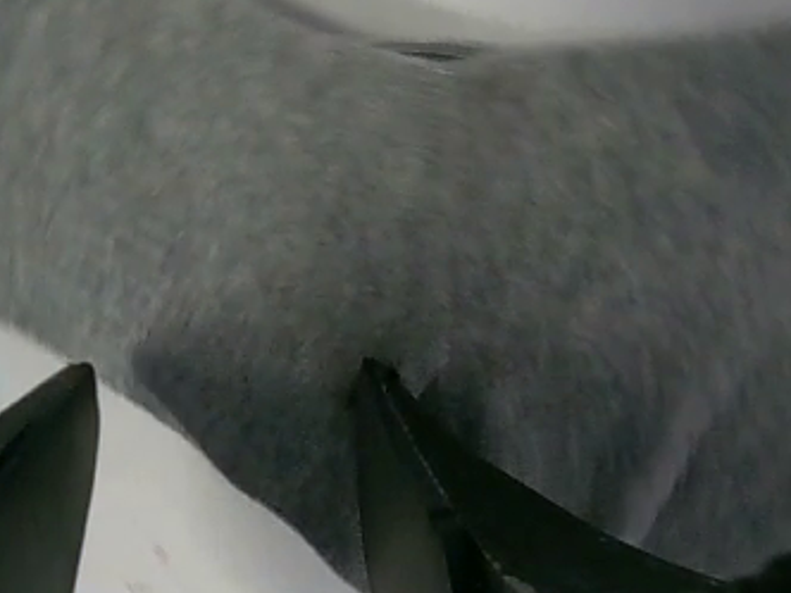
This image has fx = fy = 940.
sideways offset of the sock from fingertips (inches; count left as positive): -2
